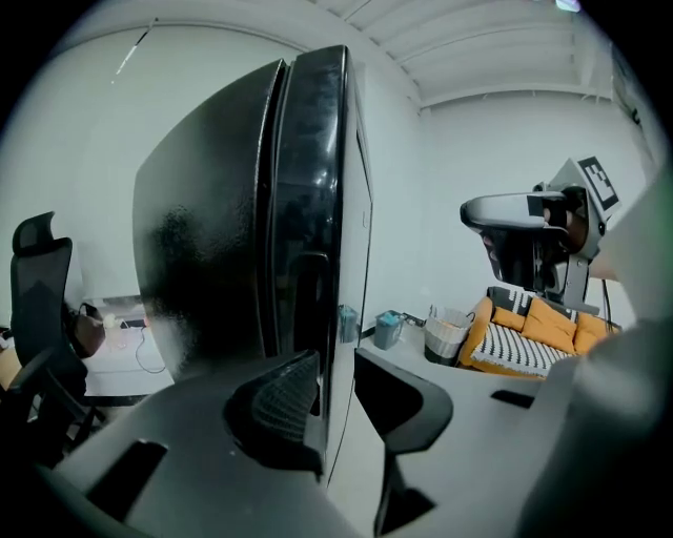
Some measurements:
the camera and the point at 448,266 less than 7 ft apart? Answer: yes
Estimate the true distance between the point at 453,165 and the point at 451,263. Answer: approximately 3.5 ft
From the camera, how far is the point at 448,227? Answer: approximately 4.7 ft
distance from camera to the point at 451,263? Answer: approximately 4.7 ft
